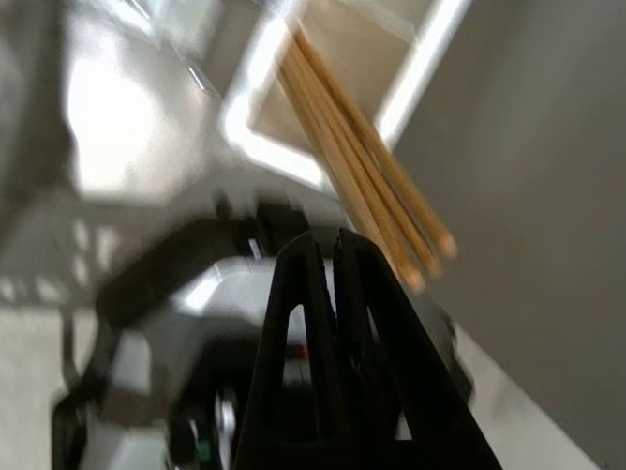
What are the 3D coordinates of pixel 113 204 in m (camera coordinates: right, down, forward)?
(-0.285, -0.043, 0.852)

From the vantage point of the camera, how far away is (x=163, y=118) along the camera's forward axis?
0.86 meters

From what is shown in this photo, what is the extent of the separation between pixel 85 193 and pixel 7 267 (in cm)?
15.2

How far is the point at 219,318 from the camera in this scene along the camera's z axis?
681mm

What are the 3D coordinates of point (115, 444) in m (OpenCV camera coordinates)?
(-0.240, 0.252, 0.701)

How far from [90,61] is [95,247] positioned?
0.25 m

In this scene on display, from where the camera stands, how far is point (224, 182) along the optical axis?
2.925 ft

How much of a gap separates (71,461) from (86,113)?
46.2 centimetres

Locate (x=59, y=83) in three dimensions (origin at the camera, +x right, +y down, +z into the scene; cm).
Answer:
(-34.1, -20.1, 80.9)

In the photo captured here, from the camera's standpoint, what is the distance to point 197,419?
76.4 cm

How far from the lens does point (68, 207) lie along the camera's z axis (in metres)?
0.83

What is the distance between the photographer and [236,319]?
0.69m

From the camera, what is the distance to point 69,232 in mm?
842

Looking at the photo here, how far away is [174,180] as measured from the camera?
2.856 ft

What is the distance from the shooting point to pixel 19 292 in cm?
84.2

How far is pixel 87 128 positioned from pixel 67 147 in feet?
0.13

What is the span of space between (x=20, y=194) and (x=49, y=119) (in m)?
0.11

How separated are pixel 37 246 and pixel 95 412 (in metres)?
0.27
